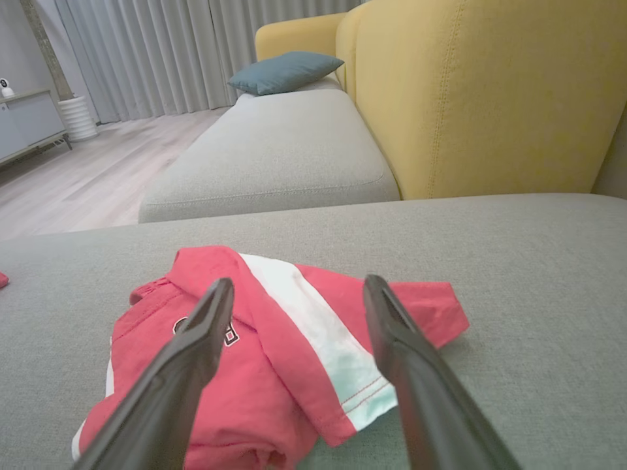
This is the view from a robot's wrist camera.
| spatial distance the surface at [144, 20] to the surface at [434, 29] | 148.1 inches |
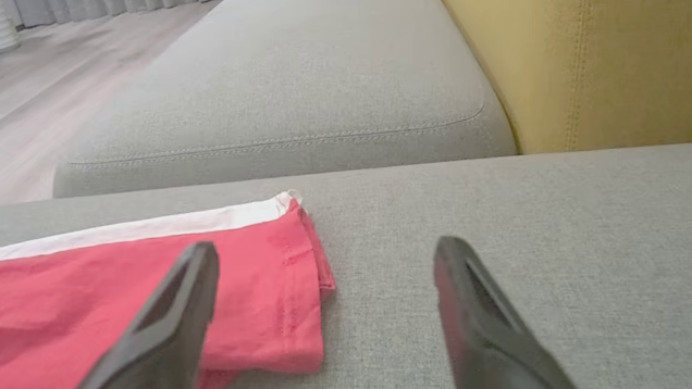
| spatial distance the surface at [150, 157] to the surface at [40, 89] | 77.9 inches |
